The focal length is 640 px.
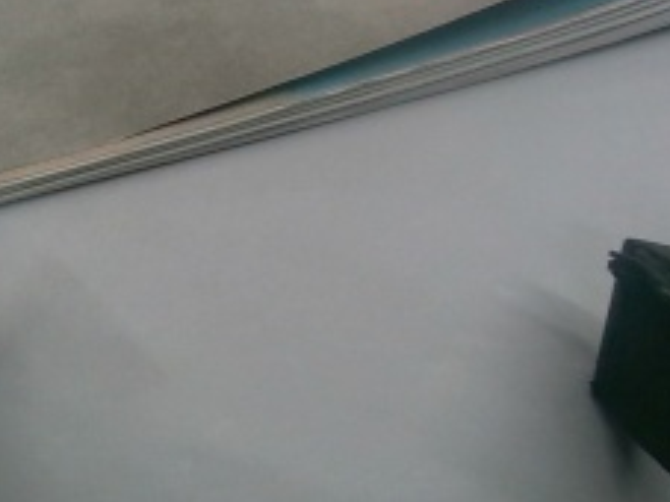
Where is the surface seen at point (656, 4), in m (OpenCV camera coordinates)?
(0.062, -0.048, 0.135)

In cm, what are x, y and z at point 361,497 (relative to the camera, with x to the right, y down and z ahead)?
(0.3, 3.5, 9.5)

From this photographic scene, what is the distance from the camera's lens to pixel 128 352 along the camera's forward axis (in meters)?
0.10

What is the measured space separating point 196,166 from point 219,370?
0.04 metres

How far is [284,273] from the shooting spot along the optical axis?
0.10 meters

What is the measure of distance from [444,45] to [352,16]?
0.02m

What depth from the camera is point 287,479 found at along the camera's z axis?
0.309 ft

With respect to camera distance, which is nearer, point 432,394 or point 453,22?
point 432,394

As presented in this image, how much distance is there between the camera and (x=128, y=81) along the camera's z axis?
111mm

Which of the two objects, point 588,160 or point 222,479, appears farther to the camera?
point 588,160

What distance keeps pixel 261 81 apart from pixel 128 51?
2.6 cm

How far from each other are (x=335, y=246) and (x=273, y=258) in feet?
0.04

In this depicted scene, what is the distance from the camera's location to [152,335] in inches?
3.82

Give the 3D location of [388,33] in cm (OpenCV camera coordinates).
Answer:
(0.9, -4.0, 12.1)

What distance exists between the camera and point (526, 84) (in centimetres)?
12.6

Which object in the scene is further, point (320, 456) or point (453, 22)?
point (453, 22)

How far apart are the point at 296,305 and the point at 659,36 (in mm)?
91

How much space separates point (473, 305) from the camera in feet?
0.35

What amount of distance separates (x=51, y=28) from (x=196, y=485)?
0.09 m

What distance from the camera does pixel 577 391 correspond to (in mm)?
102

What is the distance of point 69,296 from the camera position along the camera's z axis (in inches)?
3.91
